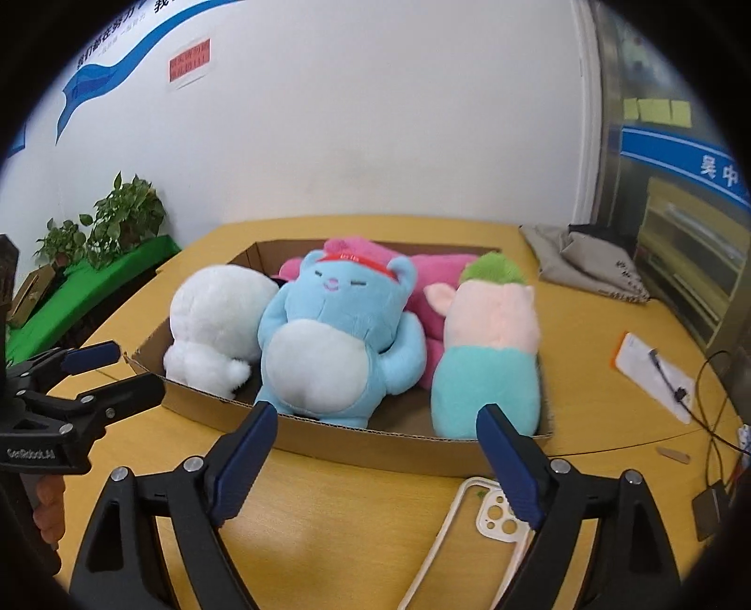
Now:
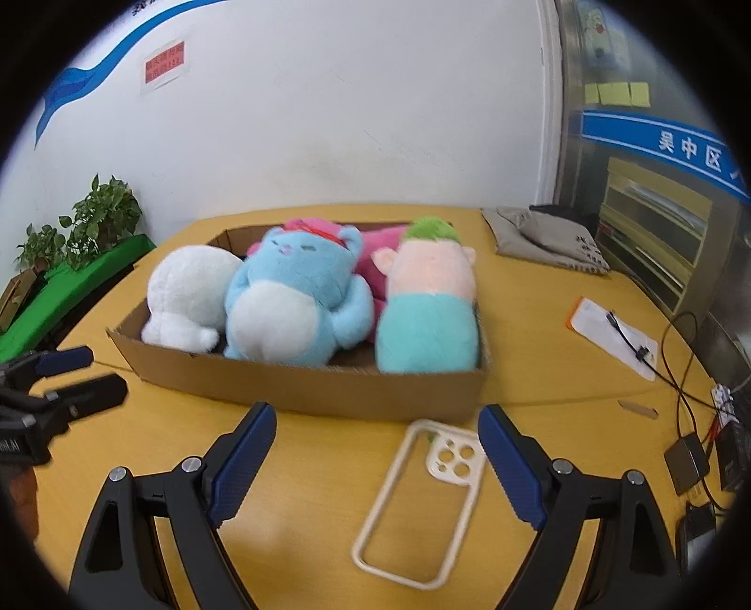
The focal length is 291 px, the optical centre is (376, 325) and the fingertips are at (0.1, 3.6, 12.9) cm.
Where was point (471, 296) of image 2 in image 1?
[536, 349]
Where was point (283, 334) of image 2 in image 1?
[329, 383]
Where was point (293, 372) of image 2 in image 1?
[344, 430]
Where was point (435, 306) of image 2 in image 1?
[500, 361]
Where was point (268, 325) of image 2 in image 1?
[312, 371]
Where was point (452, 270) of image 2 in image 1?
[518, 319]
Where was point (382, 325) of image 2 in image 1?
[439, 378]
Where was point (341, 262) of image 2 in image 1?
[394, 300]
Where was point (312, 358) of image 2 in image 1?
[360, 409]
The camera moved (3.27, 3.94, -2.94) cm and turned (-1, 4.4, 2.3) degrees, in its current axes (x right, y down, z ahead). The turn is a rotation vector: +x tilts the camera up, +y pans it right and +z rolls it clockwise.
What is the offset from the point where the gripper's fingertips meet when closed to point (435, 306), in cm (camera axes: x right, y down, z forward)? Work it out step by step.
Match in image 1: (500, 361)
Lens distortion: too large to triangulate
Estimated depth ~ 25.2 cm
Right of the camera = (x - centre x) * depth / focal length = (435 - 376) * 25.2 / 291 = 5.1 cm
Down from the camera = (y - centre y) * depth / focal length = (306 - 325) * 25.2 / 291 = -1.6 cm
From the fingertips = (right, down, depth) - fingertips = (5.1, -1.6, 25.2) - (0.1, 3.6, 12.9) = (5.0, -5.2, 12.3) cm
Between the fingers? no
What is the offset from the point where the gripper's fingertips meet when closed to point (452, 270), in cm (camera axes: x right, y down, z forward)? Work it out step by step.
Match in image 1: (518, 319)
Lens distortion: too large to triangulate
Estimated depth ~ 26.9 cm
Right of the camera ~ 7.3 cm
Down from the camera ~ -5.3 cm
From the fingertips = (right, down, depth) - fingertips = (7.3, -5.3, 26.9) - (0.1, 3.6, 12.9) = (7.2, -8.9, 14.0) cm
Between the fingers? no
